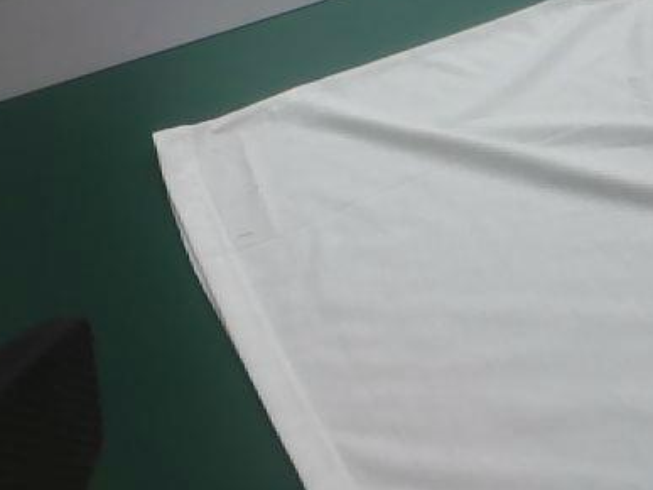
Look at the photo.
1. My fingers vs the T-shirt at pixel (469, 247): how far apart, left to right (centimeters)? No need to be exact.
Something like 4cm to the right.
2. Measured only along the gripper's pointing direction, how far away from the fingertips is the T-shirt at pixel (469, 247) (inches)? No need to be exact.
13in more.
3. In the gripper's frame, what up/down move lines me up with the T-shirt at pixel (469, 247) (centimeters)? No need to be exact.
Move 15cm down.
